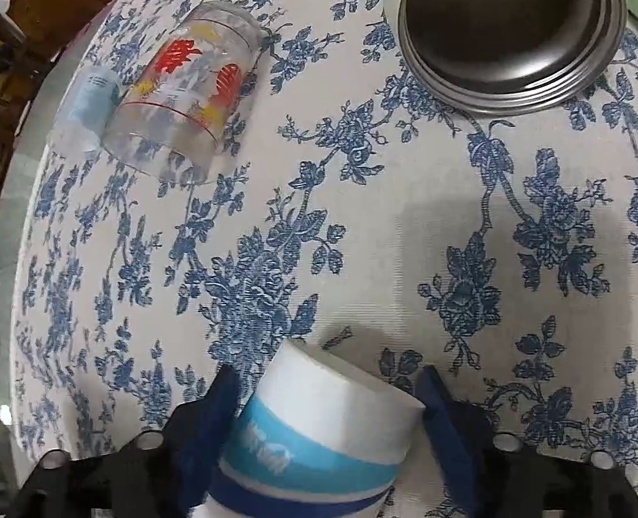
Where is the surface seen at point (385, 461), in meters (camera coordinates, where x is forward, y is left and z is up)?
(0.087, -0.019, -0.058)

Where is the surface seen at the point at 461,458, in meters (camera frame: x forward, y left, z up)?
(0.070, -0.035, -0.048)

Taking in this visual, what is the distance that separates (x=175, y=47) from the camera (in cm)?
15.1

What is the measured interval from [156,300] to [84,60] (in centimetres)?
52.3

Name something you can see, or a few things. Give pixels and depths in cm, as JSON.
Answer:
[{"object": "white-and-blue paper cup", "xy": [313, 470], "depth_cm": 8.0}]

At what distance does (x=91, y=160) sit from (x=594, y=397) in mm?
407

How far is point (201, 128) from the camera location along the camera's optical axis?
0.525 ft

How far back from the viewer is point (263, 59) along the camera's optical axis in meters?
0.198

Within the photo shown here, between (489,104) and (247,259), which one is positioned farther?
(247,259)

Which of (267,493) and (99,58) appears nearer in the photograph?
(267,493)

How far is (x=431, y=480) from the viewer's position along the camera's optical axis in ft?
0.358

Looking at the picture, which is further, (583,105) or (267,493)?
(583,105)

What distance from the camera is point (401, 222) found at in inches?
5.41

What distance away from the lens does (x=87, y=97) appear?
0.245m

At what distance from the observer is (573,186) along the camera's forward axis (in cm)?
10.8

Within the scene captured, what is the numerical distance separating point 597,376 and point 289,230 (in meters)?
0.143

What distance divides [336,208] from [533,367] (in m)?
0.103

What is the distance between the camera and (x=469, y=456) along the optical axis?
0.221 feet
